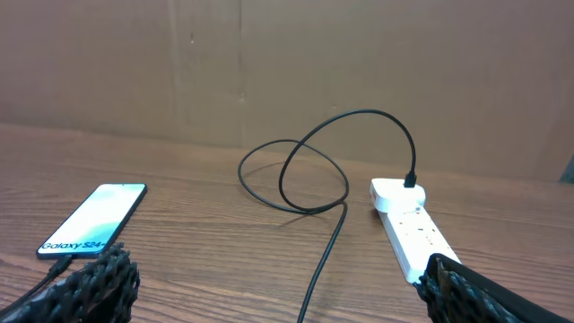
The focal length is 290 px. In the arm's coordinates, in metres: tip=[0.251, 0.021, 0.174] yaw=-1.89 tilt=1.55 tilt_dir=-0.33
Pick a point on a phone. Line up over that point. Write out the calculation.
Phone: at (86, 233)
Spot straight below the gripper: below the image
Offset right in the image: about -0.238 m
Offset up in the image: about 0.213 m
Image right, in the arm's axes = (cos(yaw), sin(yaw)) = (cos(-1.89), sin(-1.89)) = (-0.314, -0.949)
Image up, in the arm's axes = (-sin(yaw), cos(yaw)) = (0.949, -0.314)
Move = offset right * image right + offset up * image up = -0.238 * (-0.314, -0.949) + 0.213 * (0.949, -0.314) = (0.277, 0.159) m
Goal = tip + move = (0.251, 0.021) + (0.277, 0.159) = (0.528, 0.180) m
Distance to move = sqrt(0.277^2 + 0.159^2) = 0.319 m
Lined up before moving (within 0.02 m)? 0.319 >= 0.02, so no
